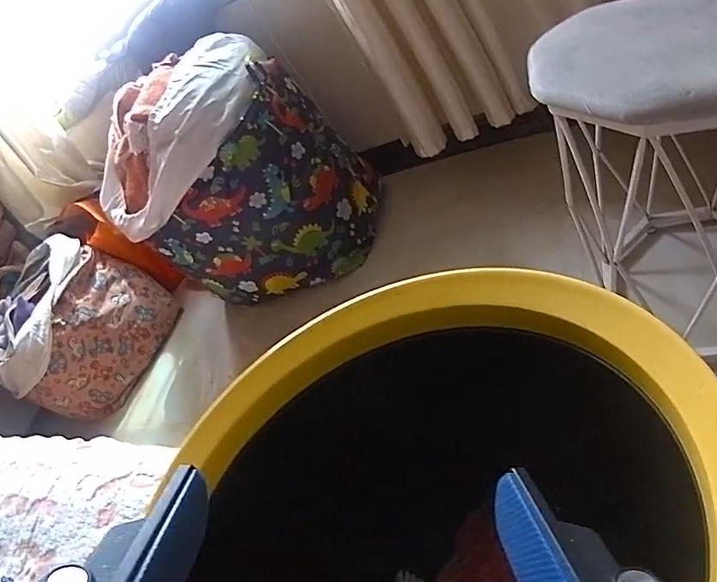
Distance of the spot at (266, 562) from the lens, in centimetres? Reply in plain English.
The range from the camera to the spot at (266, 562) is 25.9 centimetres.
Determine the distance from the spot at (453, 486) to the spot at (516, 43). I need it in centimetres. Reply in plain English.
The distance separating the spot at (453, 486) and the spot at (516, 43) is roughly 99.1 centimetres.
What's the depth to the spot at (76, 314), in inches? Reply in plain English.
Measured from the camera, the spot at (76, 314) is 50.1 inches away.
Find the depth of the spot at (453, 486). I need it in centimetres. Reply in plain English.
The camera sees the spot at (453, 486) at a depth of 32.0 centimetres.
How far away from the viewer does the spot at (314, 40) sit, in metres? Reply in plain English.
The spot at (314, 40) appears at a camera distance of 1.156 metres.
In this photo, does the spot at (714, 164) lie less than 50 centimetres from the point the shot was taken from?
no
